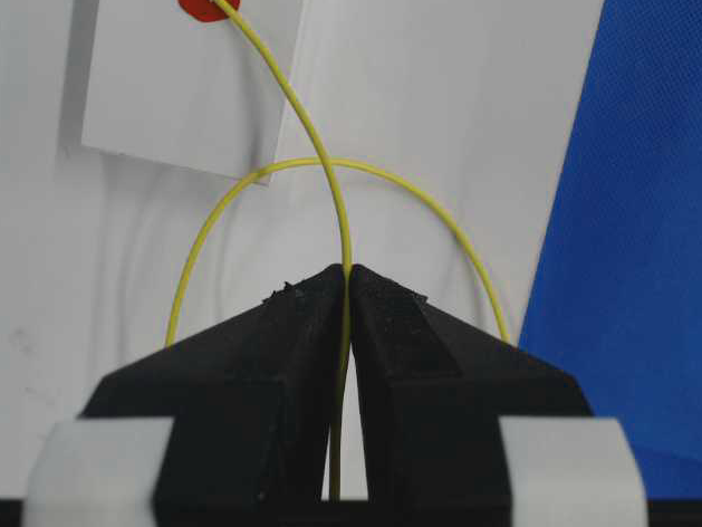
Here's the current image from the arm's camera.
How far away from the viewer does the spot at pixel <630, 222> sit?
=> 23.8 cm
How far does the spot at pixel <659, 352> lie from the point of view of this shot?
=> 24.6 cm
What distance separates the spot at pixel <304, 159> from the camera?
=> 22.0 cm
Is the separation between the spot at pixel <473, 219> and the camera under 10 cm? True or false?
=> false
Q: distance between the spot at pixel <630, 222> and the spot at pixel <304, 159>?
=> 11.1 cm
Order the spot at pixel <621, 211> and the spot at pixel <255, 354> by distance to the camera: which is closest?
=> the spot at pixel <255, 354>
What is the depth value of the spot at pixel <154, 210>?
=> 22.5 cm
